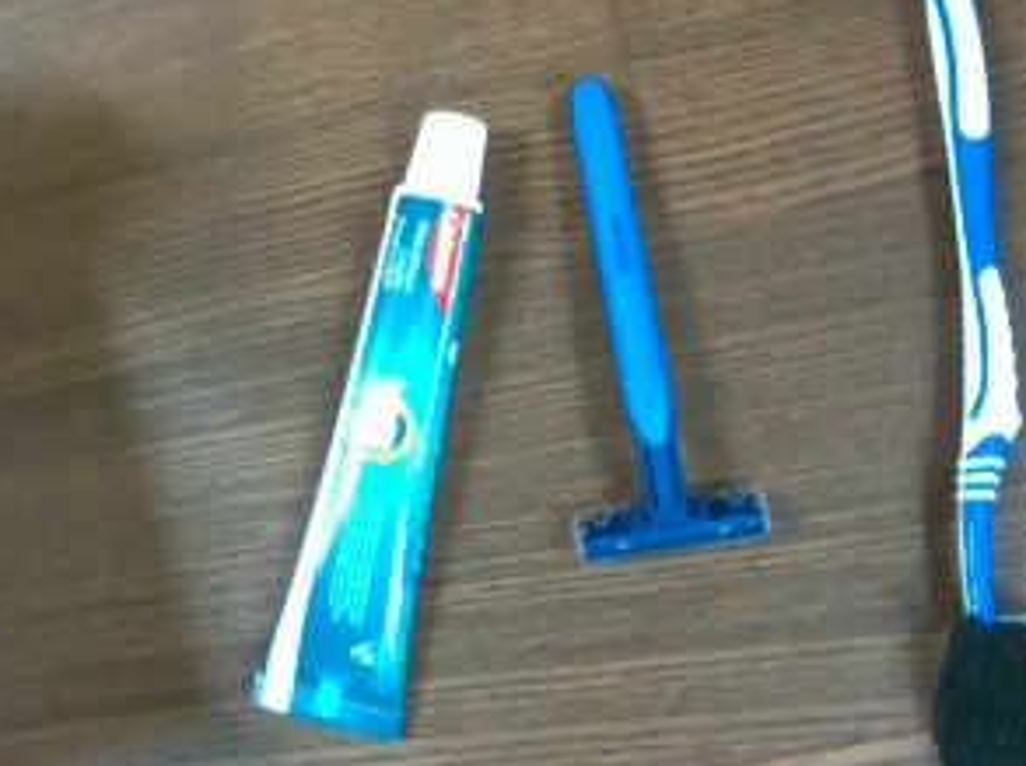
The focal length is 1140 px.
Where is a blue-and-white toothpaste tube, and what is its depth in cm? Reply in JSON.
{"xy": [337, 662], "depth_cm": 25.6}
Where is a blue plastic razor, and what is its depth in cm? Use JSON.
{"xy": [681, 519], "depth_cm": 24.7}
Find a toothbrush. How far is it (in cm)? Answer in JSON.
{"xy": [950, 15], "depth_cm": 26.6}
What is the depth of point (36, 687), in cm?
27.6
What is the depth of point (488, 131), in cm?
29.0
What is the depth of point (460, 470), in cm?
27.1
